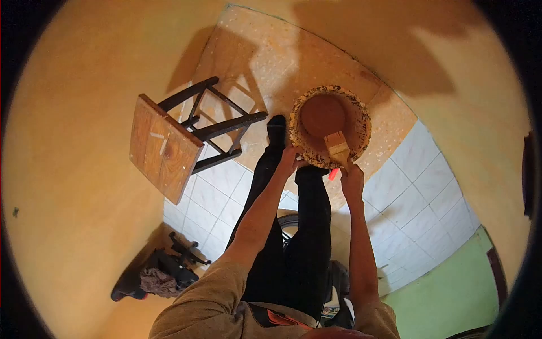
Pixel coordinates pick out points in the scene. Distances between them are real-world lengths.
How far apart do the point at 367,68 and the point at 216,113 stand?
863 millimetres

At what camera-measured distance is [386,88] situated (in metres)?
0.645

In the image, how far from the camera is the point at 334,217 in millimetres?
1037

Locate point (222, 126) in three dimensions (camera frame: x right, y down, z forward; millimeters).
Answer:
(-181, -186, 626)

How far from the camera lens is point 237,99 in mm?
872

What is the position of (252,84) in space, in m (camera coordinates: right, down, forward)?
(-0.095, -0.475, 0.815)

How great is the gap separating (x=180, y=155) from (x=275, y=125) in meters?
0.562

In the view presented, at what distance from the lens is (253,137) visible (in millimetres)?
982

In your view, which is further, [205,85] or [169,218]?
[169,218]

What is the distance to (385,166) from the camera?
83.1 cm

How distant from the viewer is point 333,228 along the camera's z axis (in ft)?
3.417

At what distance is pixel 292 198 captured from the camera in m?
1.079

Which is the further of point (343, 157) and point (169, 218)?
point (169, 218)

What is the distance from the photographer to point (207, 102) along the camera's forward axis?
3.027 ft

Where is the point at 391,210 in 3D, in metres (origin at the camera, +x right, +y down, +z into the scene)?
(0.816, 0.233, 0.959)

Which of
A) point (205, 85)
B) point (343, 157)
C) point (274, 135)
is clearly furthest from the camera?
point (274, 135)

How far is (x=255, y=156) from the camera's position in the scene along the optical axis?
1.036 metres

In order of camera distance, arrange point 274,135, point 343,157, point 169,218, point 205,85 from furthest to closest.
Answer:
point 169,218, point 274,135, point 205,85, point 343,157

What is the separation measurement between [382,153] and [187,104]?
1199 millimetres

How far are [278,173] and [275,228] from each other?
20.2 centimetres

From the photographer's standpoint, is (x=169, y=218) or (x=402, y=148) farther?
(x=169, y=218)

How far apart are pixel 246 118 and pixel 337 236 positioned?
2.923 ft

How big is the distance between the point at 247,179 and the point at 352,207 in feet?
2.589
